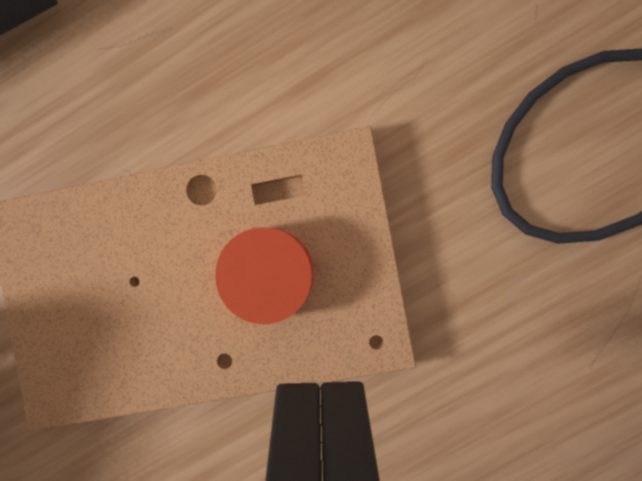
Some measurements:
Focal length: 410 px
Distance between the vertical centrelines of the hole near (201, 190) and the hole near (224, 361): 0.069 meters
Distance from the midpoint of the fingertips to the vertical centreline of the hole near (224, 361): 0.041 meters
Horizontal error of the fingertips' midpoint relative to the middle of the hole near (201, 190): 0.083 meters
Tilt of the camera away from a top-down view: 4°
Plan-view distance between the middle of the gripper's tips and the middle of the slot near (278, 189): 0.069 meters
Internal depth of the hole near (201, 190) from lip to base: 0.005 meters
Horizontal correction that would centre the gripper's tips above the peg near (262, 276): 0.041 meters
